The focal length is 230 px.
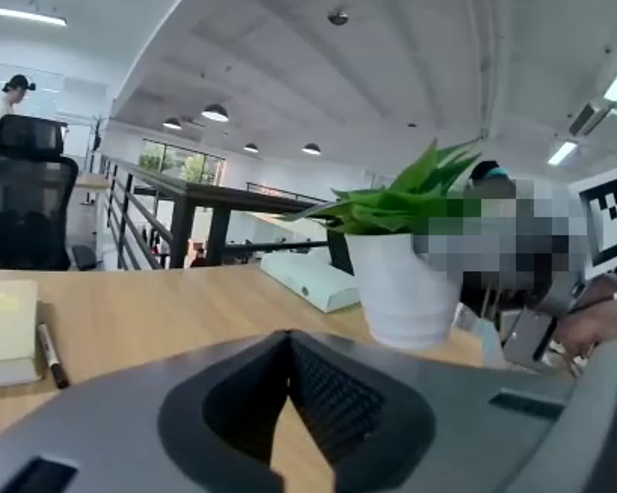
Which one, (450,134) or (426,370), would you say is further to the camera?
(450,134)

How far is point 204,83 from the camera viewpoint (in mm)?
4305

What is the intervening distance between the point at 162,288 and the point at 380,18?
12.173ft

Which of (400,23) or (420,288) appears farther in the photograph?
(400,23)

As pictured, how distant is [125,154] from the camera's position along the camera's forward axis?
487.4cm

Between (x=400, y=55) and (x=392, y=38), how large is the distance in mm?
386

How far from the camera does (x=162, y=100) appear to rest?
187.51 inches

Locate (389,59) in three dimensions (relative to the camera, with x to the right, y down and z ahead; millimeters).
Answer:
(1419, -2979, 2911)

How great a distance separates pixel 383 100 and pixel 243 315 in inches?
209.09

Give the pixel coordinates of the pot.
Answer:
(409, 285)

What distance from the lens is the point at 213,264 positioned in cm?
83.4

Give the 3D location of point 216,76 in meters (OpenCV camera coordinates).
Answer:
(-2.017, -3.843, 4.006)

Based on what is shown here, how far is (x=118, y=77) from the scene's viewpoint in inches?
110.17

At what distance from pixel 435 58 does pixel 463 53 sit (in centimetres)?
44.8

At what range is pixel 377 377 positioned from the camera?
70 millimetres

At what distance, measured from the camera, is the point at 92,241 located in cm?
206.5

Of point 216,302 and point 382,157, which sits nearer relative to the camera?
point 216,302

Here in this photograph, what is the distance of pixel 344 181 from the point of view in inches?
252.91
